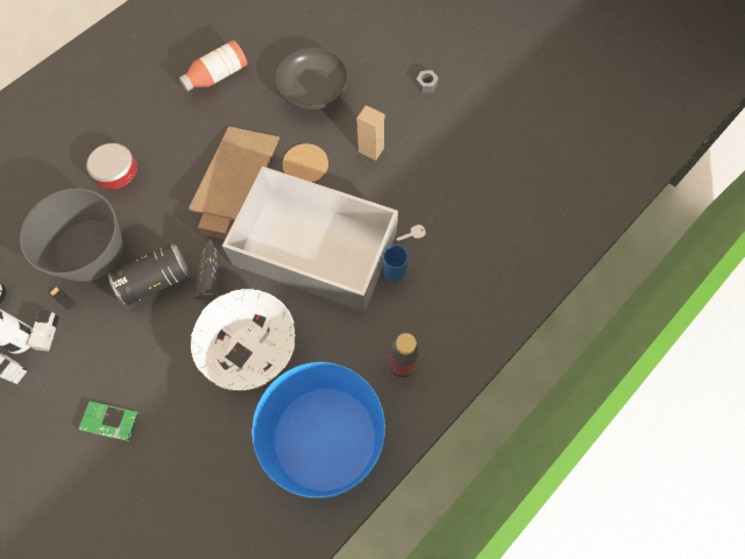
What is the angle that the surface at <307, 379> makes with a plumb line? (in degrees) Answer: 8
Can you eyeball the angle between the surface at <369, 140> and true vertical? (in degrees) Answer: 0
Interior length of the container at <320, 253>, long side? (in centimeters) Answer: 24.6
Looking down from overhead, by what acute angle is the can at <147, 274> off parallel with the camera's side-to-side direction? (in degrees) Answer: 28
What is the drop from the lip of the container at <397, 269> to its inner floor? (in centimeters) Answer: 6.4
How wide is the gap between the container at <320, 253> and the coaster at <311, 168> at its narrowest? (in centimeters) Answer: 3.1
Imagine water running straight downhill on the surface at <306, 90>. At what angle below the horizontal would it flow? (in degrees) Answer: 0
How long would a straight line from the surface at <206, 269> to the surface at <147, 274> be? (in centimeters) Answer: 10.3
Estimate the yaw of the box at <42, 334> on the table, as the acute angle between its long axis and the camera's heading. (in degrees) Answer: 8
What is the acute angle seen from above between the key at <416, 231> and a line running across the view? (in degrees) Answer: 21
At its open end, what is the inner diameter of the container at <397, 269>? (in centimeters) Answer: 4.0
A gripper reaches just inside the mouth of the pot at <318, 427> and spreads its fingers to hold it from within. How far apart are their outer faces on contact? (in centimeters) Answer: 19.2
